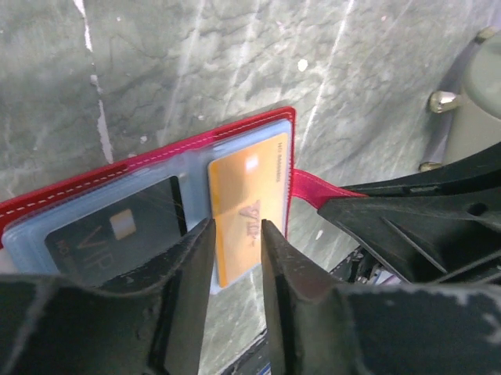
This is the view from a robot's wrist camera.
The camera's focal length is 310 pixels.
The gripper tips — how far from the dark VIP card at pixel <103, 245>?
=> Approximately 6.6 cm.
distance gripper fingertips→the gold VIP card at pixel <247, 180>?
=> Approximately 2.6 cm.
